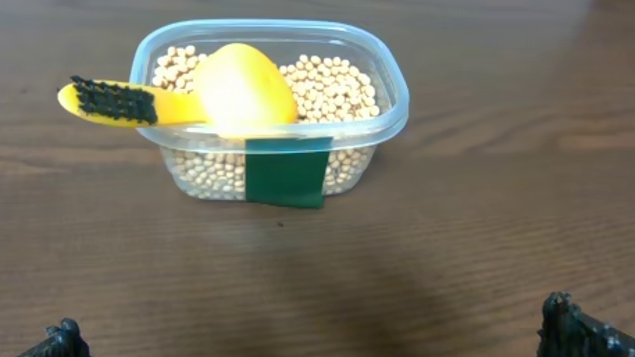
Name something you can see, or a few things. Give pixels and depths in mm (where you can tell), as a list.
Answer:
- clear tub (396, 96)
- yellow scoop (231, 86): 238 mm

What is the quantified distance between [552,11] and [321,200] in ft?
1.450

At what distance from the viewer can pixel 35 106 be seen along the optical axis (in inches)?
13.12

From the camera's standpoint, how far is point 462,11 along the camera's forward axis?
20.69 inches

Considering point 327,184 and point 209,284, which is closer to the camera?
point 209,284

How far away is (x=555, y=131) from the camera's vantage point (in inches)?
15.10

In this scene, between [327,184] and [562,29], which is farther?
[562,29]

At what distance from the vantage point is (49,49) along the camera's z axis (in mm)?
387

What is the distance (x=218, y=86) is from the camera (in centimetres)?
23.8

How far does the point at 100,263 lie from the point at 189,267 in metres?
0.050

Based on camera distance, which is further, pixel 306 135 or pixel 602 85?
pixel 602 85

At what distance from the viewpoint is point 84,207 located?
272mm

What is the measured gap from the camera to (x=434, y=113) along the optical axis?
15.03 inches

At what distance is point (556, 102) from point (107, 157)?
37.9 cm

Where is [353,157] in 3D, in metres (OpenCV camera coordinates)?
(0.021, -0.012, 0.265)

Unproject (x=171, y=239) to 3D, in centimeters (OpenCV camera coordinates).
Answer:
(-8.7, 3.6, 26.4)

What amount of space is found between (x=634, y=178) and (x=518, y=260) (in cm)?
14.6

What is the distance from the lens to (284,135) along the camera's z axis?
0.232 meters
